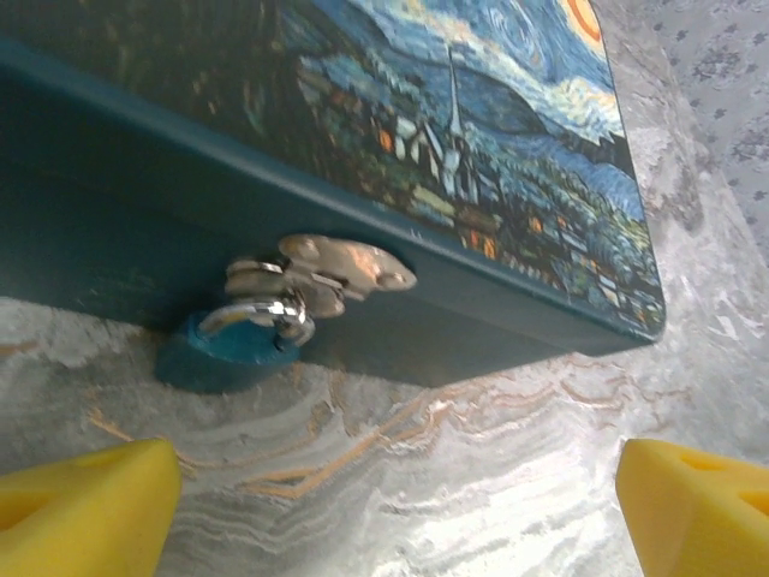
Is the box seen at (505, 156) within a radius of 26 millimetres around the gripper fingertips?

nope

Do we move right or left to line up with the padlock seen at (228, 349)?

left

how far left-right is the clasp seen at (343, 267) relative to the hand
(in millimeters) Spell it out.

left by nine millimetres

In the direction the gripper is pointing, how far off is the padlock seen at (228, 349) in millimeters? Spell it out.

fourteen millimetres

